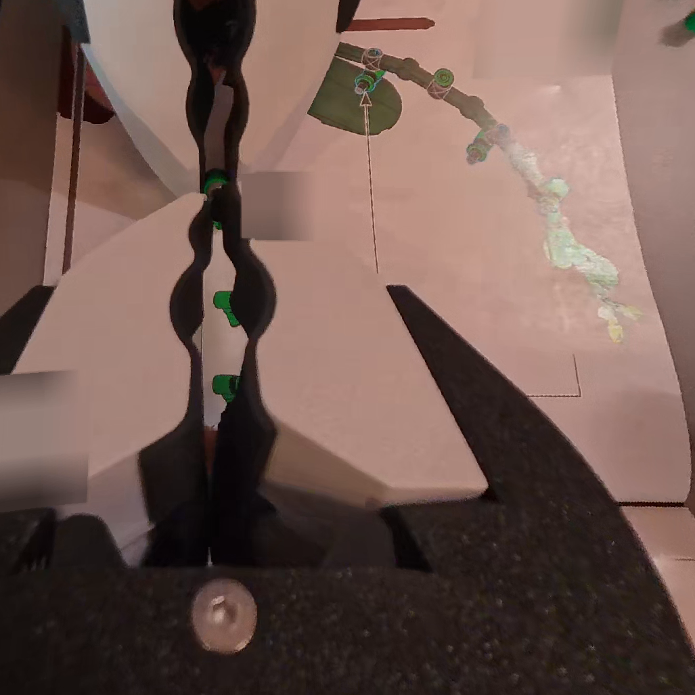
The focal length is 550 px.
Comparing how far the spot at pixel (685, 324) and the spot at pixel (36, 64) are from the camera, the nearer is the spot at pixel (36, 64).
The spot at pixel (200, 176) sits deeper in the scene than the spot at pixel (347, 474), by 6.8 centimeters.
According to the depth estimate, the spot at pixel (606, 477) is 17.1 centimeters from the camera.
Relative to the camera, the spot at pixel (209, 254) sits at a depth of 11.2 centimeters.
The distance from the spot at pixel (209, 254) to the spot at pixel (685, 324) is 14.1 centimeters.
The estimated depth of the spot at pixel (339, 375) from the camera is 8.2 centimeters.
